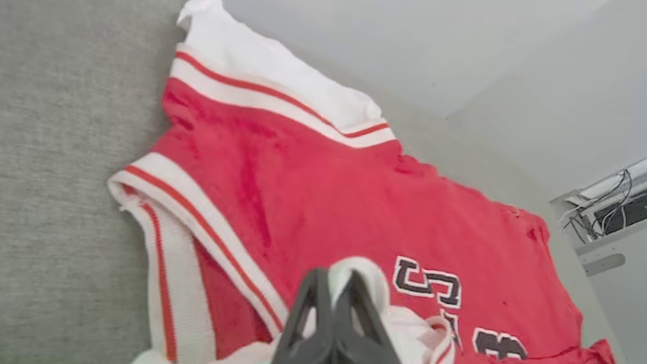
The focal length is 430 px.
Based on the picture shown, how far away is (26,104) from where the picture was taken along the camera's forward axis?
0.181 metres

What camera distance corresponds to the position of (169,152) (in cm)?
19.7

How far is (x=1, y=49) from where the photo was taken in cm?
18.9

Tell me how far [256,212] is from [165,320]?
7.0 centimetres

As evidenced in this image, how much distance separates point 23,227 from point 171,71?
0.118 meters

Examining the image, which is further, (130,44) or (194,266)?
(130,44)

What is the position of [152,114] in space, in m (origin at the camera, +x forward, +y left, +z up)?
(0.218, 0.084, 0.033)

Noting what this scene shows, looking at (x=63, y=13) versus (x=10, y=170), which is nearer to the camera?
(x=10, y=170)

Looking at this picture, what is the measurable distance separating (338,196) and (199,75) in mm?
105

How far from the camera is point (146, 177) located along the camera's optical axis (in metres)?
0.182

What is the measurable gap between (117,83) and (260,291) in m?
0.125

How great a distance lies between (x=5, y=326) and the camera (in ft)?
0.439

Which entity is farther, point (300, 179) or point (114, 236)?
point (300, 179)

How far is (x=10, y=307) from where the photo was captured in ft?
0.452

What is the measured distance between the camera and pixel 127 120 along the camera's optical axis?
207 millimetres

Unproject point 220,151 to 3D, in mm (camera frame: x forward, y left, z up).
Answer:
(221, 52, 16)

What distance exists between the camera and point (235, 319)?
17.8 centimetres

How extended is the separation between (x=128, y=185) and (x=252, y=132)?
8.3 cm

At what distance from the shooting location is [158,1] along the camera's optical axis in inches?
10.81

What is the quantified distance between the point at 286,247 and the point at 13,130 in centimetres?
12.3

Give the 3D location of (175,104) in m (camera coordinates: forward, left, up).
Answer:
(0.223, 0.075, 0.039)
